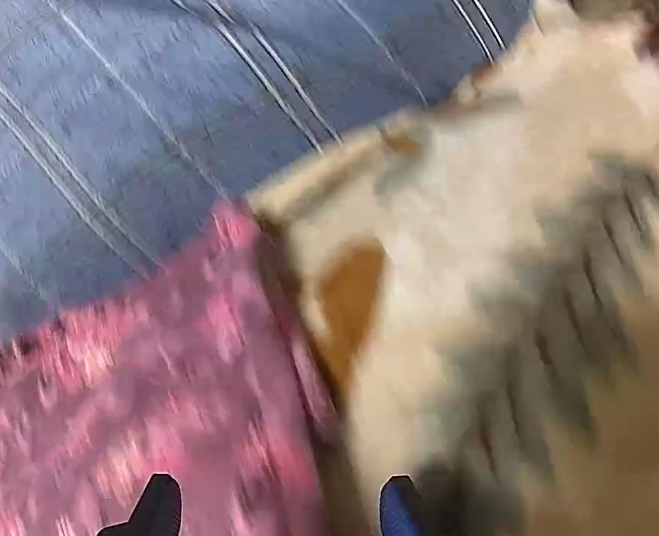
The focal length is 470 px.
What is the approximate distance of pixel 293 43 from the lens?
278mm

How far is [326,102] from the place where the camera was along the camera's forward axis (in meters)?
0.298

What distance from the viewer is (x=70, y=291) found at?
0.312 meters

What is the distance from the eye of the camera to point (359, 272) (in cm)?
19.0

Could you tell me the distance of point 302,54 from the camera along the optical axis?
0.925 feet

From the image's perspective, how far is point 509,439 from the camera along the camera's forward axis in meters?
0.106

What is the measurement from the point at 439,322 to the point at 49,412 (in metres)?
0.263

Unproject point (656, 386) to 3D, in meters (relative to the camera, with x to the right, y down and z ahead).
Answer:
(0.082, 0.024, 0.092)

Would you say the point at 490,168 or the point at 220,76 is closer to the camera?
the point at 490,168

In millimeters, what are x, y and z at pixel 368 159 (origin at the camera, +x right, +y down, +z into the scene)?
(24, -64, 271)

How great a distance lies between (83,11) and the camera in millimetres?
246

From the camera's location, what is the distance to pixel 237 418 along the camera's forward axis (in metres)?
0.160

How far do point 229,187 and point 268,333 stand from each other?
15.4 cm

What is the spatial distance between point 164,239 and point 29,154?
0.120 m

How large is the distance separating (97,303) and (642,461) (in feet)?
1.061

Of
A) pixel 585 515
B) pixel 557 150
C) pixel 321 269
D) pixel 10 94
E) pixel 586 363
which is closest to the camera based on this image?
pixel 585 515

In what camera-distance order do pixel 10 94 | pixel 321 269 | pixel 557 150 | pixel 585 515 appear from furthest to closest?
pixel 10 94 → pixel 321 269 → pixel 557 150 → pixel 585 515

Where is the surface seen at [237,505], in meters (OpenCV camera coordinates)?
(-0.028, 0.074, 0.131)

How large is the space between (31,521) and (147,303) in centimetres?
15.1

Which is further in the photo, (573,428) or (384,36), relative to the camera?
(384,36)

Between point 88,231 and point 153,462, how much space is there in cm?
19.7

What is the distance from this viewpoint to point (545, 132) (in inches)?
7.14

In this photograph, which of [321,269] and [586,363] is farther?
[321,269]
